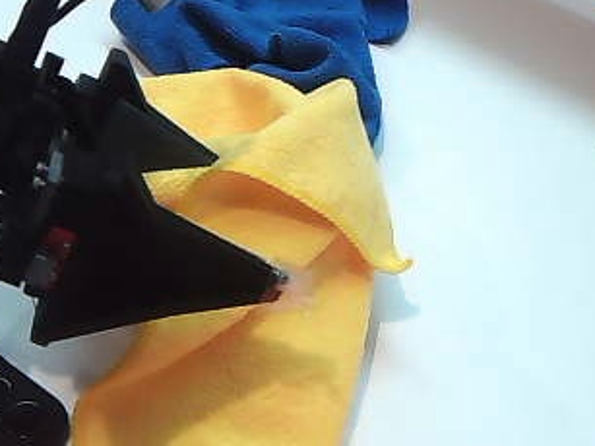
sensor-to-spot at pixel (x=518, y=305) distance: 43.4 centimetres
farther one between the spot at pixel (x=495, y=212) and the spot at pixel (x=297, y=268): the spot at pixel (x=495, y=212)
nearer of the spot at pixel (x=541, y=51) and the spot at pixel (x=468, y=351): the spot at pixel (x=468, y=351)
